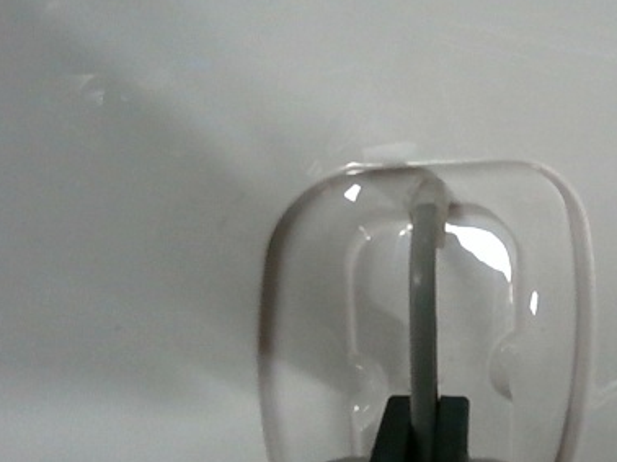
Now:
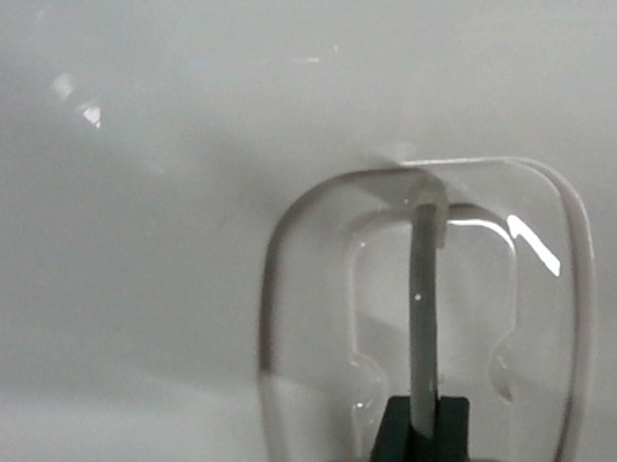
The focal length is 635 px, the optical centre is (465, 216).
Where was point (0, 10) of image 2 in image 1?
out of view
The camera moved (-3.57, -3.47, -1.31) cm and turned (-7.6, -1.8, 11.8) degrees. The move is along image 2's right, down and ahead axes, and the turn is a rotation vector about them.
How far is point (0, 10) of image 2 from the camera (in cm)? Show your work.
In image 1: out of view, so can't triangulate
Depth ≈ 13.4 cm
